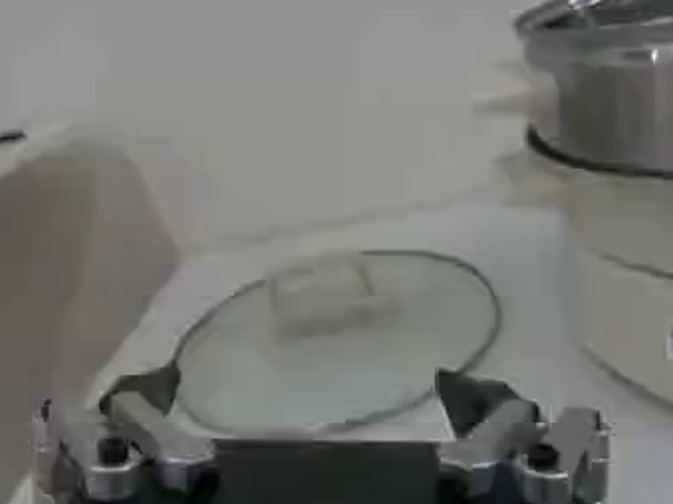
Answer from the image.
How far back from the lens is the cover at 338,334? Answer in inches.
22.0 in

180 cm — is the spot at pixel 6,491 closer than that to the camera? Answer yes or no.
Yes

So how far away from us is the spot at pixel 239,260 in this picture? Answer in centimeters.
77.9 cm

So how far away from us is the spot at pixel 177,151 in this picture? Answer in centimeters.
79.5 cm

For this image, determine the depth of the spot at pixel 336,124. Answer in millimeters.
762 mm

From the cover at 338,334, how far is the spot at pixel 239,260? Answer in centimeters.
25.7 cm

